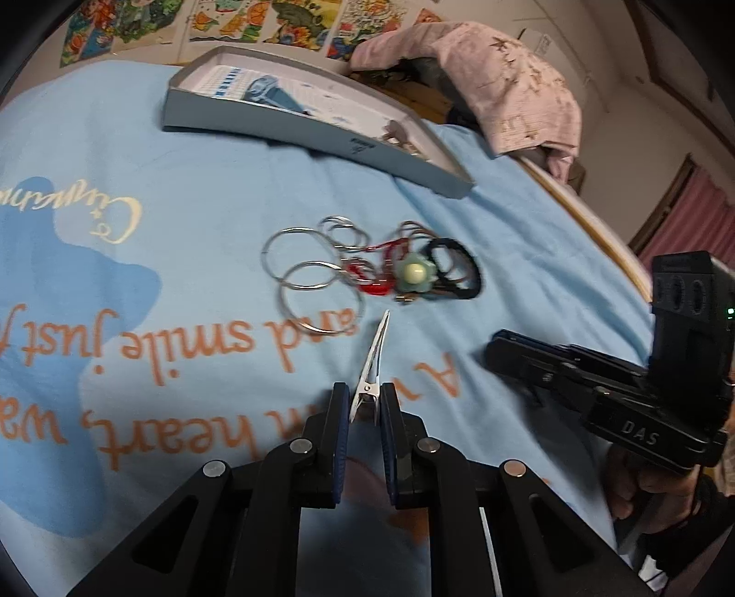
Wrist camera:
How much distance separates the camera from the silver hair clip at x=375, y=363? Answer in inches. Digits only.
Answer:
4.9
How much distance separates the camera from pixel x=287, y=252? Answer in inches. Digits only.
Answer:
5.9
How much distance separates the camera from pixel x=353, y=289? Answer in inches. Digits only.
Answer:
6.0
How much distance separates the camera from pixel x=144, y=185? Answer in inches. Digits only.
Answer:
4.9
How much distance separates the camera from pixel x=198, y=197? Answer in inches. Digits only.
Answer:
5.6
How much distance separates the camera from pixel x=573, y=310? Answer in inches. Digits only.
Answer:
9.1
